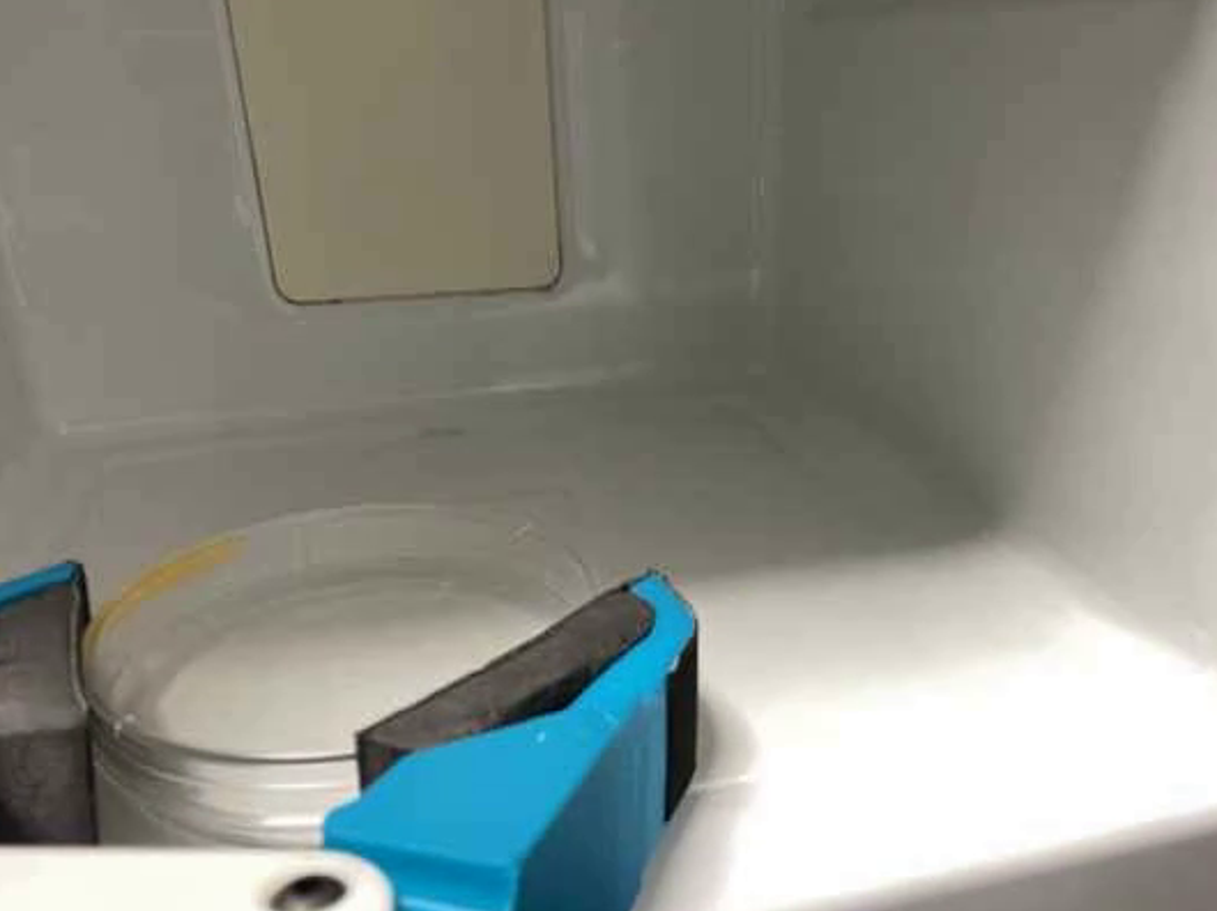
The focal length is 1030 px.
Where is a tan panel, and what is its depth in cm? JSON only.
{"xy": [399, 125], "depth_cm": 35.3}
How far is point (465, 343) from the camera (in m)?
0.381
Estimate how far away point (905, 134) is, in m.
0.298
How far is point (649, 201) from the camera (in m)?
0.380
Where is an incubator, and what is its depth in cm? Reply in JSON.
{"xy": [1004, 366], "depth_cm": 26.3}
